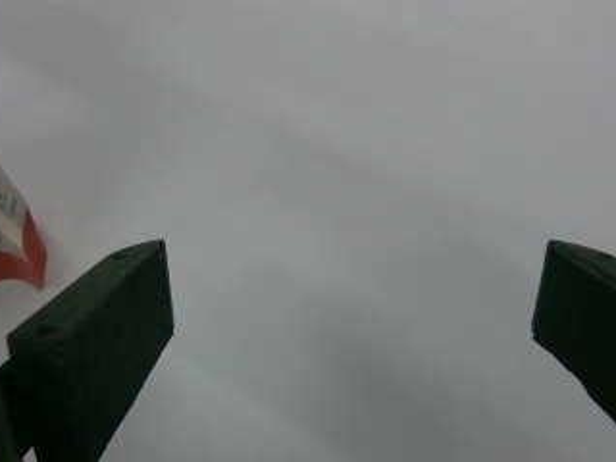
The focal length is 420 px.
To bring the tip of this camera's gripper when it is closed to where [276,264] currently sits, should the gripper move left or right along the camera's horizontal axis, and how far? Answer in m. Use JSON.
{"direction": "left", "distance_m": 0.023}

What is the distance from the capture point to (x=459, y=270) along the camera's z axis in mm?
164

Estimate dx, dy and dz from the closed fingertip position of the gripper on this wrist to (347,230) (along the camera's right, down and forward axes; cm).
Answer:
(0.5, -0.7, 5.9)

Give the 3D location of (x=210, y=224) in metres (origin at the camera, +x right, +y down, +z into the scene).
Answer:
(-0.039, -0.003, 0.170)

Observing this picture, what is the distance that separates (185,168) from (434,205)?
109mm

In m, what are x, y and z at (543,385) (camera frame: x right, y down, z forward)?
(0.082, 0.054, 0.143)

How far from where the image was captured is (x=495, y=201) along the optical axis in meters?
0.18

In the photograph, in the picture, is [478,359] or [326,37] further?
[326,37]

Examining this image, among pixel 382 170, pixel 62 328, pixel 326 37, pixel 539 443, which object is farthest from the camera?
pixel 326 37

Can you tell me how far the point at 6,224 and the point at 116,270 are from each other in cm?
8.8

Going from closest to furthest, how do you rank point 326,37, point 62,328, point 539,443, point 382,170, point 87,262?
point 62,328 → point 539,443 → point 87,262 → point 382,170 → point 326,37

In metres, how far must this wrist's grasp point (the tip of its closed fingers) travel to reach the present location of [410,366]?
0.06

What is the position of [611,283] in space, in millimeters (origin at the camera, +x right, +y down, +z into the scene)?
(55, 10, 74)

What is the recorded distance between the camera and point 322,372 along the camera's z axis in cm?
14.2

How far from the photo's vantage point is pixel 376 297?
157 millimetres

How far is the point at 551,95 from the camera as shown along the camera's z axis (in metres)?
0.22

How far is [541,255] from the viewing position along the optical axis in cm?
17.0

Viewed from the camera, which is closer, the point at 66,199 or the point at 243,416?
the point at 243,416

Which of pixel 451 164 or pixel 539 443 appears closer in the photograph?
pixel 539 443

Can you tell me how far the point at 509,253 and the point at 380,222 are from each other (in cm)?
5.4

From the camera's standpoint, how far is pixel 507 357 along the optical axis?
0.484 feet

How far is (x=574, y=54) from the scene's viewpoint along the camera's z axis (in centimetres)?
24.0

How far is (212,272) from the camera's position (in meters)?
0.16

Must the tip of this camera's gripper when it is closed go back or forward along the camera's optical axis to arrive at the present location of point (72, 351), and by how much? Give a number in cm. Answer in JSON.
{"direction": "back", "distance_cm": 5.3}

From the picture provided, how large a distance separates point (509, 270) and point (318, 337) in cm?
8.2

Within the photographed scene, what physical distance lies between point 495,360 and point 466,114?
0.405ft
